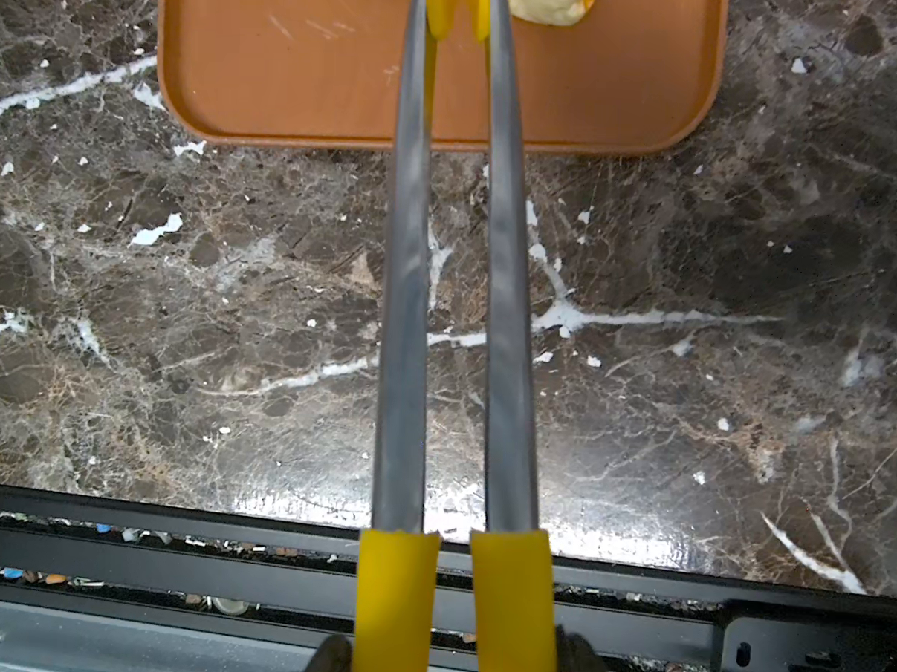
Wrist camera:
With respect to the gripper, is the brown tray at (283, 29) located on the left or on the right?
left

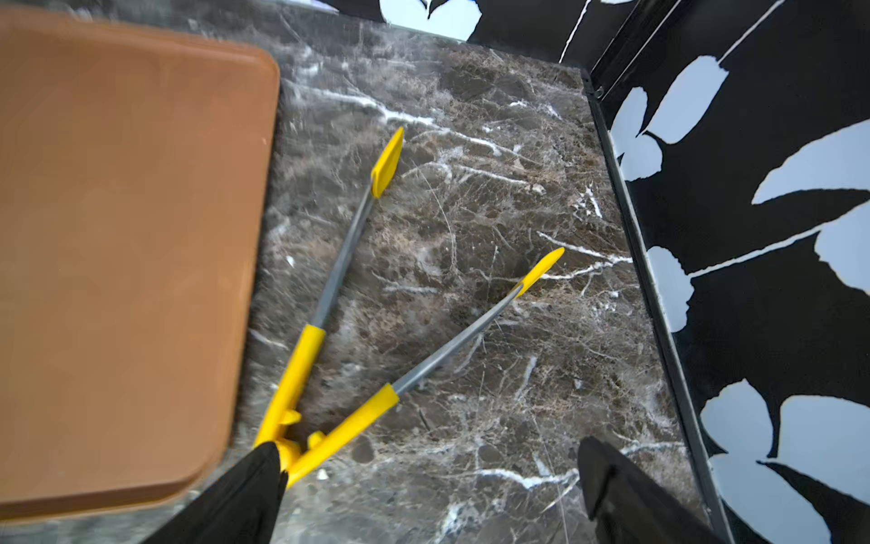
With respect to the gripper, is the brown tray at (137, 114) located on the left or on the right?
left

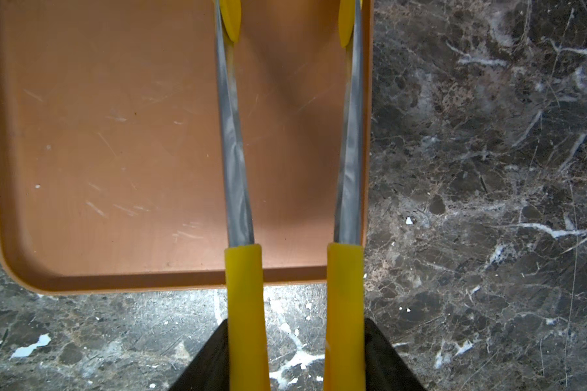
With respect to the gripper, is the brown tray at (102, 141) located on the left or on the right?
left

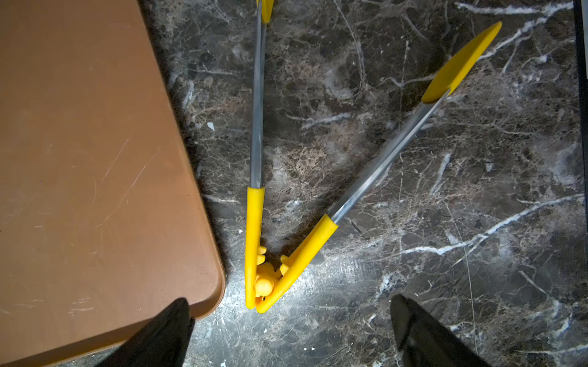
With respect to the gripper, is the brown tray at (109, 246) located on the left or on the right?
left

